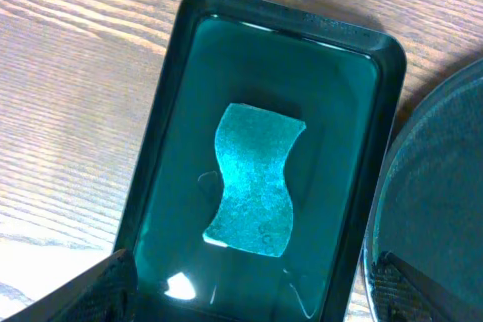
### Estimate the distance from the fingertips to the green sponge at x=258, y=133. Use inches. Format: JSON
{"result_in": 6.9}

